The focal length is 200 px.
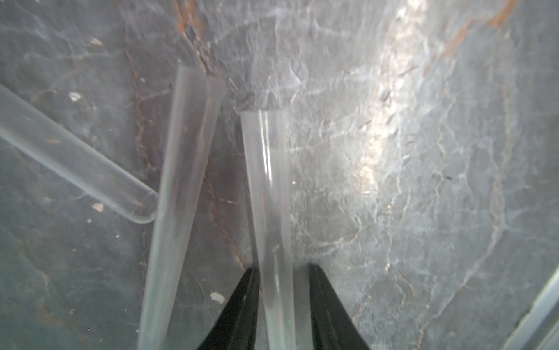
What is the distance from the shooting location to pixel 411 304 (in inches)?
3.85

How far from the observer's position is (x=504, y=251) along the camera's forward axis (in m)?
0.086

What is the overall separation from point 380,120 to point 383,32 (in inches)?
1.06

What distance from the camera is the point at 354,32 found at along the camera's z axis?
0.066 m

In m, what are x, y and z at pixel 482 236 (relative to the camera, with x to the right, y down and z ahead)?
(0.086, 0.027, 0.084)

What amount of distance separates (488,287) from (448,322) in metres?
0.026

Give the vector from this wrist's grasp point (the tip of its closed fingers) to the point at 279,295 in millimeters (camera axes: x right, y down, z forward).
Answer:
(-2, 10, 5)

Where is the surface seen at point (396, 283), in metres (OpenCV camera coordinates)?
(0.055, 0.051, 0.094)

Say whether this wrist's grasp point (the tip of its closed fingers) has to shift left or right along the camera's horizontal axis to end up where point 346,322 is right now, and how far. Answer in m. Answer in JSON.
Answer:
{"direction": "right", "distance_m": 0.021}

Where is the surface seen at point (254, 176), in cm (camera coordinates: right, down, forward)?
(-1.2, 0.3, 8.2)

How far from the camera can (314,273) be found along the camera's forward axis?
9.0 cm

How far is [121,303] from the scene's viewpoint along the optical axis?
0.364 feet

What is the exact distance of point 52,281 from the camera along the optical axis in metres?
0.109

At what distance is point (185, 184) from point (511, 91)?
128 mm

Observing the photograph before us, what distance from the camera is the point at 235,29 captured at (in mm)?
68

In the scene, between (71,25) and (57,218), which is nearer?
(71,25)

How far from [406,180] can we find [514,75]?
0.046 meters

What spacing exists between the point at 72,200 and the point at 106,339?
0.090 metres

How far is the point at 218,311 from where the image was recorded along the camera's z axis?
0.108 metres

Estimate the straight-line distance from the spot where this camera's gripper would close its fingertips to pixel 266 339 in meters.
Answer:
0.042

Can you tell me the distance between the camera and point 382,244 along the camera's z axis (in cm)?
8.9

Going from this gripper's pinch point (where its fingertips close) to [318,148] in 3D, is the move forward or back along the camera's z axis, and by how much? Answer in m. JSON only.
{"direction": "back", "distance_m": 0.018}

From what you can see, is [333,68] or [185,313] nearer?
[333,68]

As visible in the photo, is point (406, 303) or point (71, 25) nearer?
point (71, 25)
